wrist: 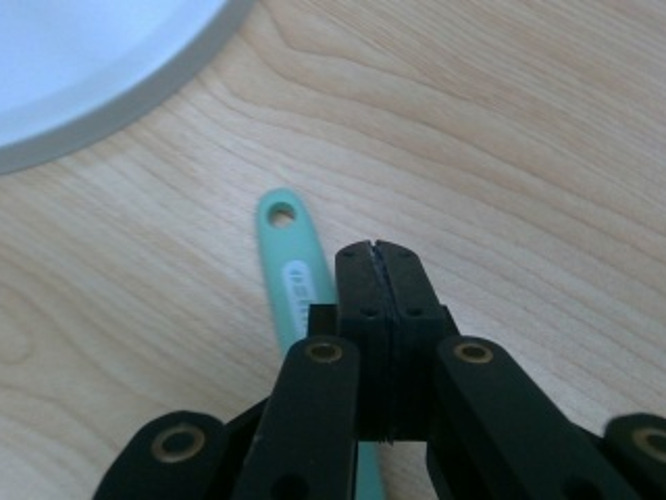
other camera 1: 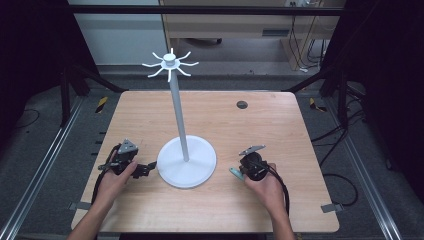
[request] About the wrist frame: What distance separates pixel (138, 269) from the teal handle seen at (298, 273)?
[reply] 4.5 centimetres
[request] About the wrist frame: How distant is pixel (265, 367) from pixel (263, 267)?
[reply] 2.6 centimetres
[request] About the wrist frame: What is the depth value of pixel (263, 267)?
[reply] 12.4 centimetres
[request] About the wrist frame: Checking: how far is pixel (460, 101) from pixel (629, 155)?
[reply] 5.3 centimetres
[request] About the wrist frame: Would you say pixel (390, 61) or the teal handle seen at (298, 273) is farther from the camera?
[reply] Pixel (390, 61)
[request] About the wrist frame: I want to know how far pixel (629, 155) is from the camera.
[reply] 13.5 centimetres
